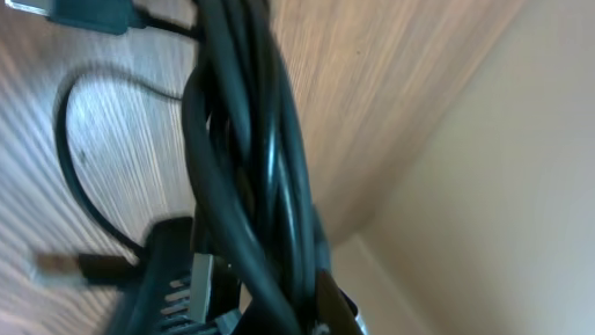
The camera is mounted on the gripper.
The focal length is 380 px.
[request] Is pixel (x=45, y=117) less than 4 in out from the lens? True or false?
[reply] false
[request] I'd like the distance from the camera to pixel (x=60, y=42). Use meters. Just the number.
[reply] 0.160
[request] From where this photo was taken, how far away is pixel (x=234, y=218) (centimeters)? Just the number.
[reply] 7.4
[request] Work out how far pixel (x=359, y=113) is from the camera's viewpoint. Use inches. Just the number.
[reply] 16.2
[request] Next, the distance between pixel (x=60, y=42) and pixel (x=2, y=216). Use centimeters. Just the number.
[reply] 12.3
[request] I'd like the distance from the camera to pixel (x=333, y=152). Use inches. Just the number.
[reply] 18.0
